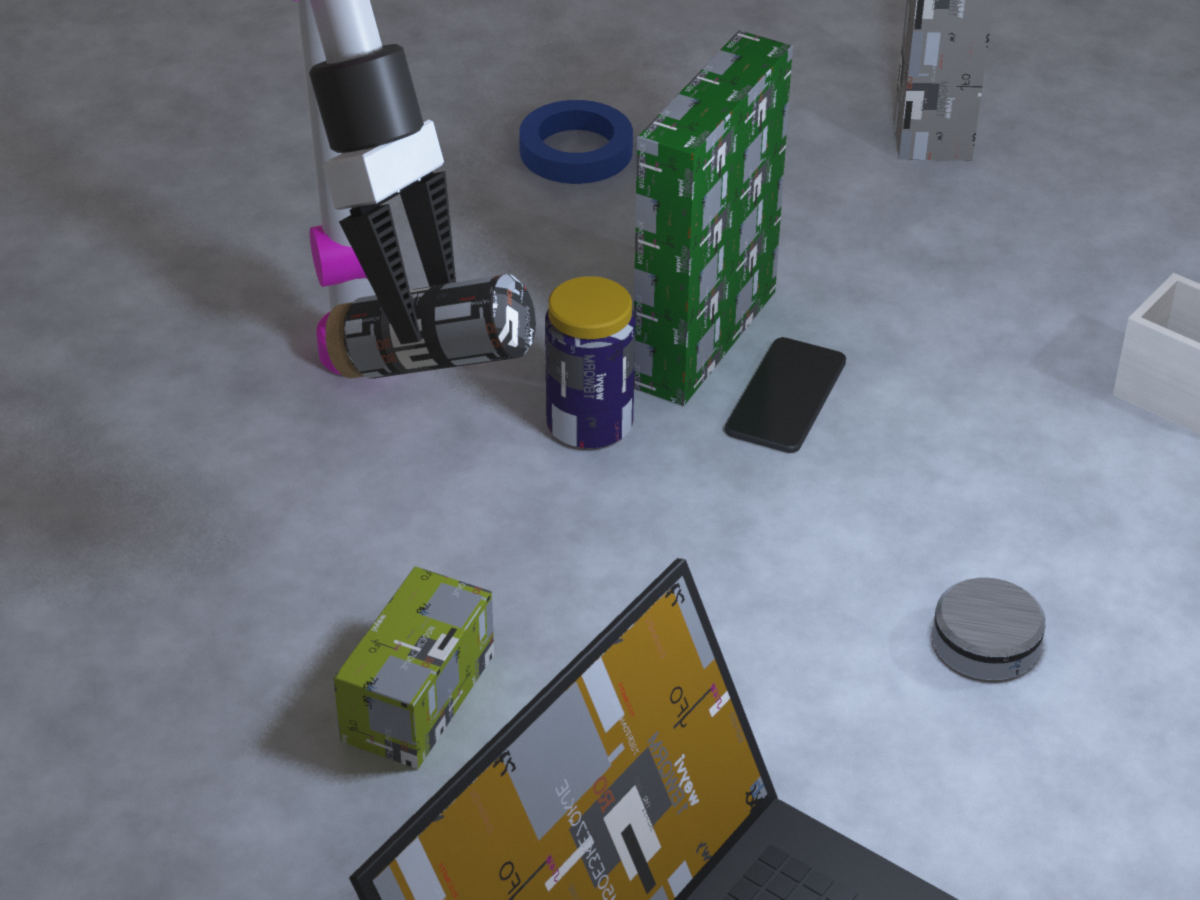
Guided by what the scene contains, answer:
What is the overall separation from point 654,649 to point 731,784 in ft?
0.442

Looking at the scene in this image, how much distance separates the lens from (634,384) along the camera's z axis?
202.0cm

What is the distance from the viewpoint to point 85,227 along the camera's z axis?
2.199 meters

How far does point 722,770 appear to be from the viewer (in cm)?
161.5

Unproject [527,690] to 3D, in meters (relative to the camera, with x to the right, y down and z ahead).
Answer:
(-0.056, 0.185, 1.756)

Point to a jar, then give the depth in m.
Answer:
[589, 362], 1.892 m

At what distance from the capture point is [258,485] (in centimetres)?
192.7

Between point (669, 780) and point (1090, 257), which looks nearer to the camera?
point (669, 780)

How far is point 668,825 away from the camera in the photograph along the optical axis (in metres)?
1.576

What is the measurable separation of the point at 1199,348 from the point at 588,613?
57.2cm

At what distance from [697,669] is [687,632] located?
29 mm

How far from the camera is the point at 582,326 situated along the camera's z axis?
73.73 inches

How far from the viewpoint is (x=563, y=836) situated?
149.9 cm

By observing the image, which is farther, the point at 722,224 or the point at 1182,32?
the point at 1182,32

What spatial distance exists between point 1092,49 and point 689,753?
116.9cm

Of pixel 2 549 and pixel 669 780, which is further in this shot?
pixel 2 549

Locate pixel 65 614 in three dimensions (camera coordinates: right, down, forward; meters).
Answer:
(-0.425, 0.131, 1.814)

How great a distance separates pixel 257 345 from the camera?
206.7 cm
